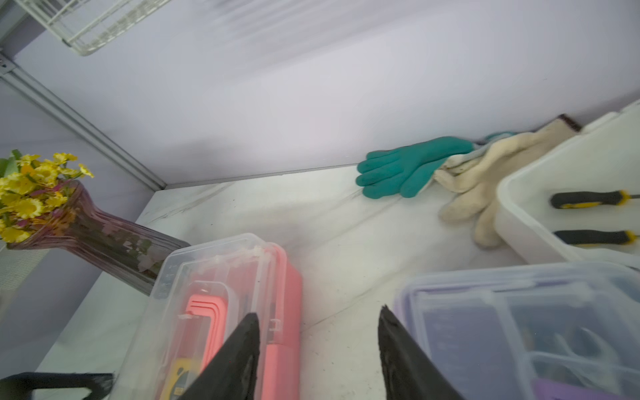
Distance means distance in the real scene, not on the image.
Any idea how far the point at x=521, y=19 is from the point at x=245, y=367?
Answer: approx. 0.401 meters
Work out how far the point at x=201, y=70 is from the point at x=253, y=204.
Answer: approx. 0.249 meters
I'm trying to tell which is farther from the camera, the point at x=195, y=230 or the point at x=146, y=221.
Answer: the point at x=146, y=221
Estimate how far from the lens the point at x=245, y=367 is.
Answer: approx. 0.078 meters
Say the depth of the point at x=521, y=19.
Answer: approx. 0.257 meters
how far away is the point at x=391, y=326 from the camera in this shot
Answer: approx. 0.082 meters
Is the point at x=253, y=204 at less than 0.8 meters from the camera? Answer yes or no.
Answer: yes
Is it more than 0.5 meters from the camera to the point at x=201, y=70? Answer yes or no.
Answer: no
